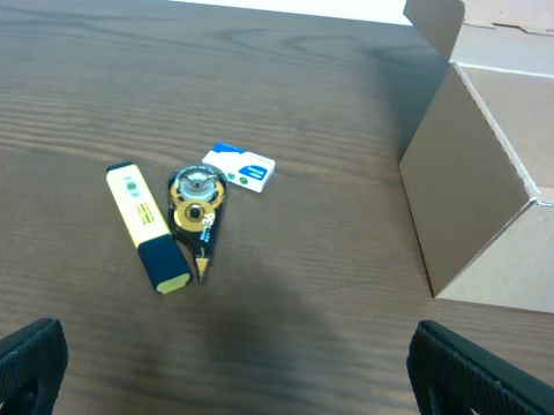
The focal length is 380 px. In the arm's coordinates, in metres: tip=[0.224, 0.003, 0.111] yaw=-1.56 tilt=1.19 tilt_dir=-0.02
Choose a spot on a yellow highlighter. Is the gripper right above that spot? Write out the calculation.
Yellow highlighter: at (166, 266)
Going straight down, the gripper lands: below the image
Offset right in the image ≈ -0.033 m
Offset up in the image ≈ 0.091 m
Image right, in the arm's axes = (cos(yaw), sin(yaw)) = (cos(-1.56), sin(-1.56)) = (0.011, -1.000)
Image up, in the arm's axes = (-sin(yaw), cos(yaw)) = (1.000, 0.011)
Move = offset right * image right + offset up * image up = -0.033 * (0.011, -1.000) + 0.091 * (1.000, 0.011) = (0.091, 0.034) m
Target = tip + move = (0.224, 0.003) + (0.091, 0.034) = (0.315, 0.037) m
Distance to move = sqrt(0.091^2 + 0.034^2) = 0.097 m
Lined up (within 0.02 m)? 0.097 >= 0.02, so no
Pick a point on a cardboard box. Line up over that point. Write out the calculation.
Cardboard box: at (502, 159)
Going straight down, the gripper lands: below the image
Offset right in the image ≈ 0.147 m
Offset up in the image ≈ 0.115 m
Image right, in the arm's axes = (cos(yaw), sin(yaw)) = (cos(-1.56), sin(-1.56)) = (0.011, -1.000)
Image up, in the arm's axes = (-sin(yaw), cos(yaw)) = (1.000, 0.011)
Move = offset right * image right + offset up * image up = 0.147 * (0.011, -1.000) + 0.115 * (1.000, 0.011) = (0.117, -0.146) m
Target = tip + move = (0.224, 0.003) + (0.117, -0.146) = (0.341, -0.143) m
Distance to move = sqrt(0.117^2 + (-0.146)^2) = 0.187 m
Already lined up (within 0.02 m)? 0.187 >= 0.02, so no
